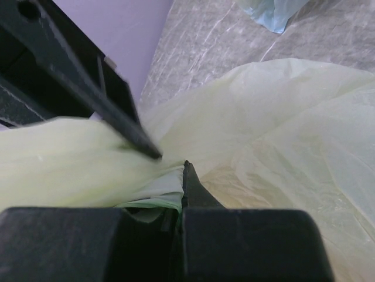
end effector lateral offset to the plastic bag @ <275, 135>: 8.5 cm to the right.
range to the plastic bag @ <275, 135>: 22.1 cm.
